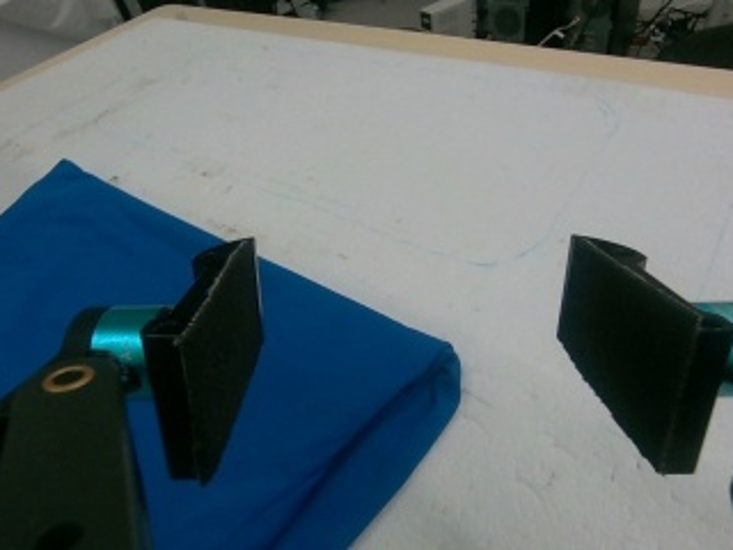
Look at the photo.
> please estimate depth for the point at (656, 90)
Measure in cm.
Looks like 33.0 centimeters.
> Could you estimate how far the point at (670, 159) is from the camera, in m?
Its depth is about 0.280 meters.
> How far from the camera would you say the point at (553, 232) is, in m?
Somewhere near 0.255 meters.
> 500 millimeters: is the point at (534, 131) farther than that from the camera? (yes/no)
No
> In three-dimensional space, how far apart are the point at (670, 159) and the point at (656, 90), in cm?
roughly 8.0 centimeters
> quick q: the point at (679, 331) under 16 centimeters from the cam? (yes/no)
Yes
